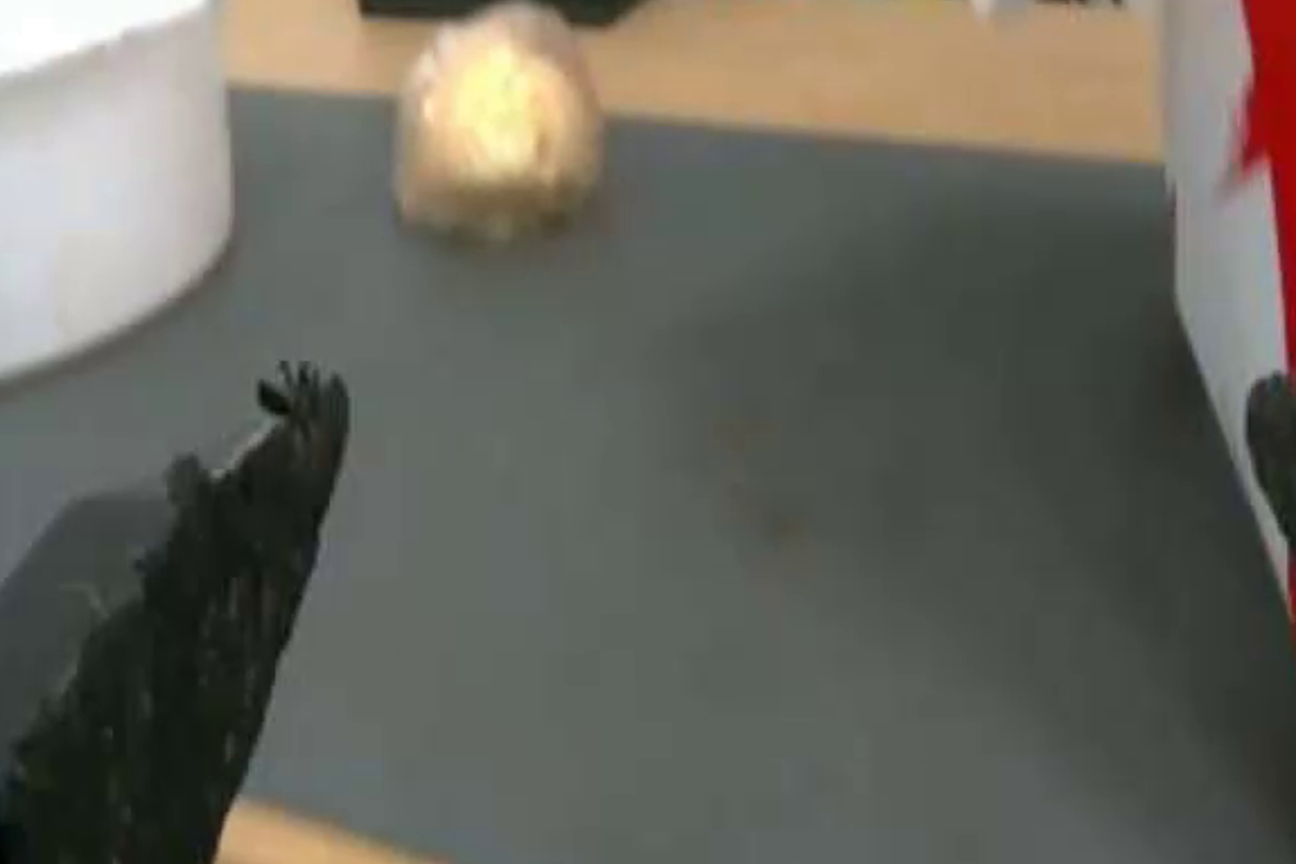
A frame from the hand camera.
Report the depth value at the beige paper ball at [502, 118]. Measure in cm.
Around 47cm.

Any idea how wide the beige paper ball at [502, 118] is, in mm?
Just about 88mm.

